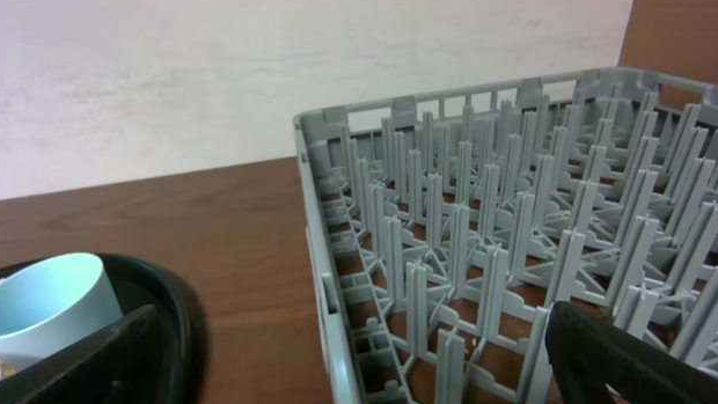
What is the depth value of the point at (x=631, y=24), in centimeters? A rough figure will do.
About 58 centimeters from the camera.
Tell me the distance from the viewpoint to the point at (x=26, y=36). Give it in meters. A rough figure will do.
The point at (x=26, y=36) sits about 0.47 meters away.
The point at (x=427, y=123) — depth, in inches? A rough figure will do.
That's 19 inches.
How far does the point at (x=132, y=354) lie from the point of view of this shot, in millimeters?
It's about 72 millimeters away.
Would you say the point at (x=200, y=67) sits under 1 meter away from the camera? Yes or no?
yes
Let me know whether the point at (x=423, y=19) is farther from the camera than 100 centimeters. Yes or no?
no
